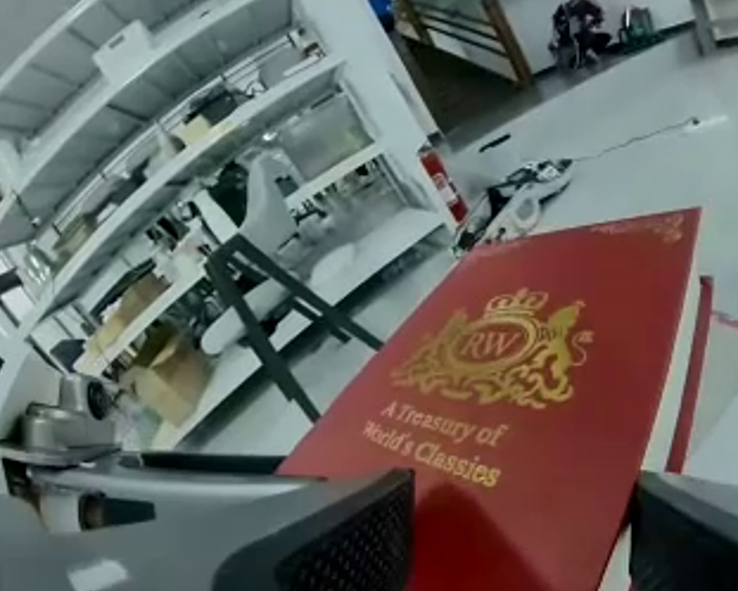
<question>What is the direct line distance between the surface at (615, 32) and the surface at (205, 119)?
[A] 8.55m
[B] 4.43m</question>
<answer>[B]</answer>
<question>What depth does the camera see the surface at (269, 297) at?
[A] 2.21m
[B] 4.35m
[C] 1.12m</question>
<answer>[C]</answer>
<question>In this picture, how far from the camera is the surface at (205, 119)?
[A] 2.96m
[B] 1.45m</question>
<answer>[B]</answer>
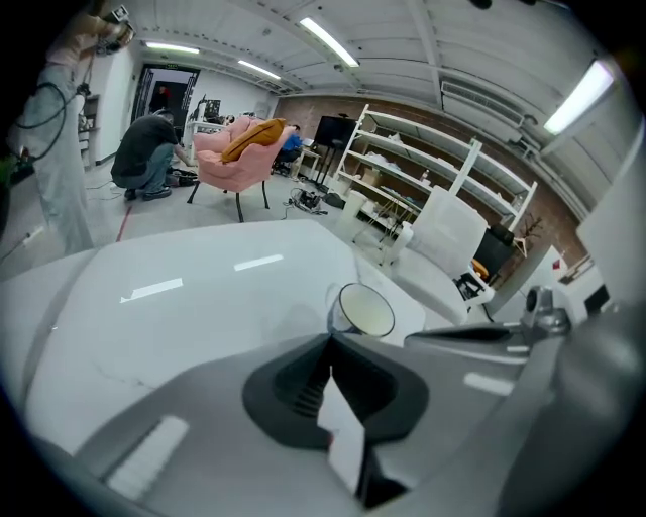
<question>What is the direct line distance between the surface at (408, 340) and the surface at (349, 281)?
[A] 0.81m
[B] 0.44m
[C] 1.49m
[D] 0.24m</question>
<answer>[D]</answer>
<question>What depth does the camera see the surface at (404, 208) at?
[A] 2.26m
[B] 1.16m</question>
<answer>[A]</answer>
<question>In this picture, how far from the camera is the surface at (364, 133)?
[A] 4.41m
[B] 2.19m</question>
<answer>[B]</answer>
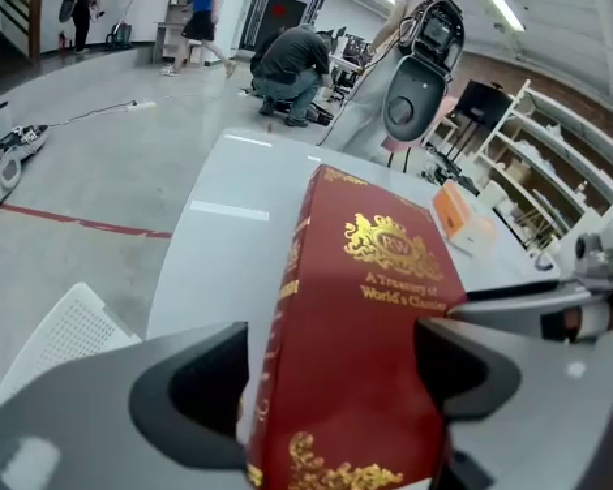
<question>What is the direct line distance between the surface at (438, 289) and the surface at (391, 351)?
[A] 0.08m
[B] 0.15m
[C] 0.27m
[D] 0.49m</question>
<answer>[A]</answer>
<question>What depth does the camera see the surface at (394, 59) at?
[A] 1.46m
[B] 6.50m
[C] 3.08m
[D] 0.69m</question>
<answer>[D]</answer>
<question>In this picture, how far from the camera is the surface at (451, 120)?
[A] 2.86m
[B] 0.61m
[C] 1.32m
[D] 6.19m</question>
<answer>[A]</answer>
